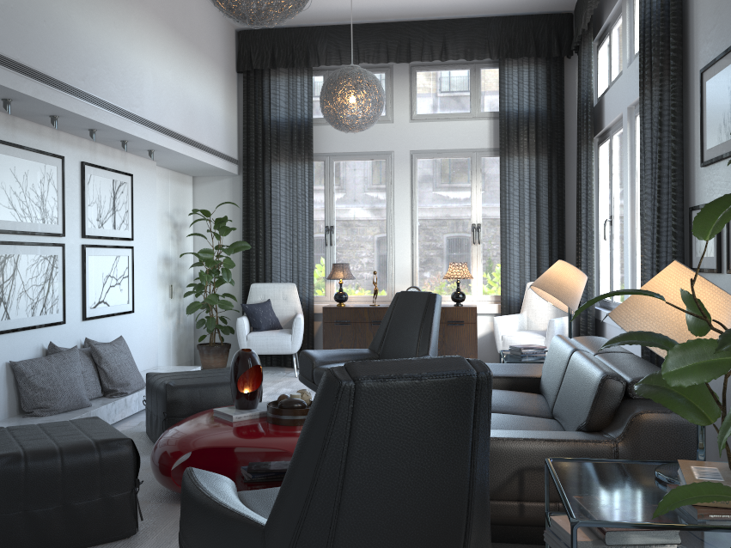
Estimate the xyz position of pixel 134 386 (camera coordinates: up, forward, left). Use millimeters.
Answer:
(-757, 5091, 1550)

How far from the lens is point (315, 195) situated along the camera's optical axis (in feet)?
24.5

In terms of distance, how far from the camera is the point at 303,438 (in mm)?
1615

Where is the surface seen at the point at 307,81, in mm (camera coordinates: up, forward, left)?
(1871, 7346, 567)

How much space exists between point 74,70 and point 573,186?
4.61 metres

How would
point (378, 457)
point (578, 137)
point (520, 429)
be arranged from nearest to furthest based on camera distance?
point (378, 457), point (520, 429), point (578, 137)

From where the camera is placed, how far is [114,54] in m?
4.81

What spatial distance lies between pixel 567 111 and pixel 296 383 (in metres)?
3.55

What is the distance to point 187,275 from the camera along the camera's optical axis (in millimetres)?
7465

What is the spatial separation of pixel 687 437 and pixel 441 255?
4930 millimetres

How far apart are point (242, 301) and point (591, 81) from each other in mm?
3771

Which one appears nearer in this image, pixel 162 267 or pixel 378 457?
pixel 378 457

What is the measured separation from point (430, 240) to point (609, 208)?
68.1 inches

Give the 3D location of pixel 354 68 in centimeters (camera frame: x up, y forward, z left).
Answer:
(156, 575, 9)

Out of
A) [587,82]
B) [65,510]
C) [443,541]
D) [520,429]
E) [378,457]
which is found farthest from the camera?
[587,82]

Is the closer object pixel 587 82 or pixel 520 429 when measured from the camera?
pixel 520 429

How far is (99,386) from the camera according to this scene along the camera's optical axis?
492 centimetres

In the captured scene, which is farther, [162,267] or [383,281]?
[383,281]

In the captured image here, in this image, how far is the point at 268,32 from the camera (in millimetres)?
7308

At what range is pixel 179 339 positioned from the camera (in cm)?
723

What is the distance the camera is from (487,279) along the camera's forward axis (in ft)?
23.9

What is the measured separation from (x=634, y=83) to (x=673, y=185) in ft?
4.74

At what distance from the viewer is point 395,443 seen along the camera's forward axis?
159cm
